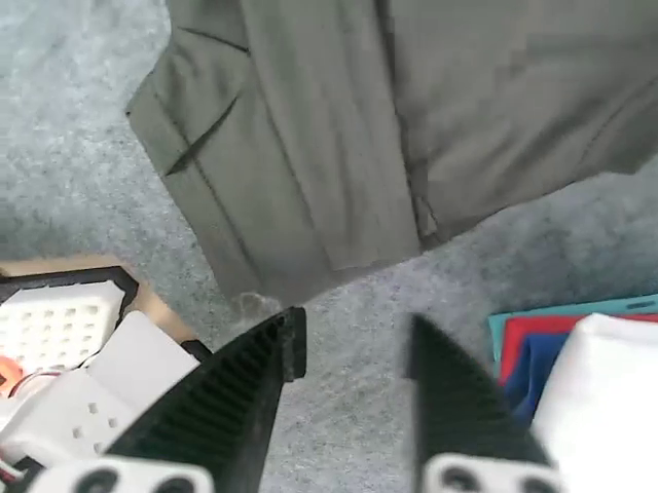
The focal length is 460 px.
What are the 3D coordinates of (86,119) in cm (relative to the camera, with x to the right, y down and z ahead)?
(-10.5, -5.3, 19.3)

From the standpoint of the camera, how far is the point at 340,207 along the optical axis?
8.24 inches

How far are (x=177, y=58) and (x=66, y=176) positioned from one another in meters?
0.07

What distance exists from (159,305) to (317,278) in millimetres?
82

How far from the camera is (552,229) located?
8.41 inches

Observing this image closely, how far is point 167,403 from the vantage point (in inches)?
3.57

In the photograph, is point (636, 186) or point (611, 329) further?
point (636, 186)

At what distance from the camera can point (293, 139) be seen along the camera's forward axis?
0.20 meters

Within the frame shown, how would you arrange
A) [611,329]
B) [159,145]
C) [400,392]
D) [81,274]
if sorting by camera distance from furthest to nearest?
[400,392] → [81,274] → [159,145] → [611,329]

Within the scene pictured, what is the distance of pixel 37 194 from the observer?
0.681 feet

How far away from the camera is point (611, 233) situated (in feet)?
0.70

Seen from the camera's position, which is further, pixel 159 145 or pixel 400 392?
pixel 400 392

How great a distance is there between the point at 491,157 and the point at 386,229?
2.18 inches

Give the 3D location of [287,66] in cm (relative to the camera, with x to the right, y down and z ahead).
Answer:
(-2.1, -7.2, 18.4)

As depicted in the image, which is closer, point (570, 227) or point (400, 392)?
point (570, 227)

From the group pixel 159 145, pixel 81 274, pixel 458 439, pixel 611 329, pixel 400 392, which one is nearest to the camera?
pixel 458 439

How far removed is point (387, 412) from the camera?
0.26 m

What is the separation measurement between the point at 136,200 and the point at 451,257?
0.15 metres

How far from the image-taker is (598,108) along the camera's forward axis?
19.1 cm

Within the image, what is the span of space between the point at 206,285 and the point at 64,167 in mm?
80

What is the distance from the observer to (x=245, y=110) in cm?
19.1

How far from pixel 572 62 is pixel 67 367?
0.27 m

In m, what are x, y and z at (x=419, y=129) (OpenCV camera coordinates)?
(0.034, -0.049, 0.195)
